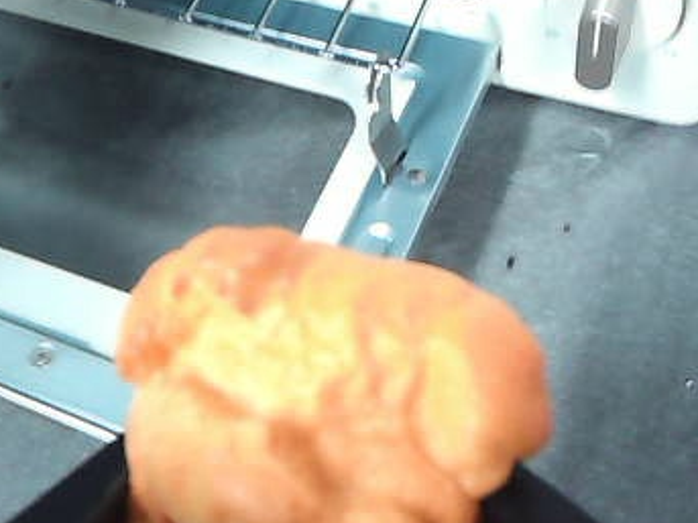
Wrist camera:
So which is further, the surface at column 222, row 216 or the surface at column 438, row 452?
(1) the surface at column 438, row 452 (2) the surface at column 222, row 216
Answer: 2
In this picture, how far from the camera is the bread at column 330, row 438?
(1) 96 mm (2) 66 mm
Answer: 1
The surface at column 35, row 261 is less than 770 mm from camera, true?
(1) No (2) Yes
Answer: 2
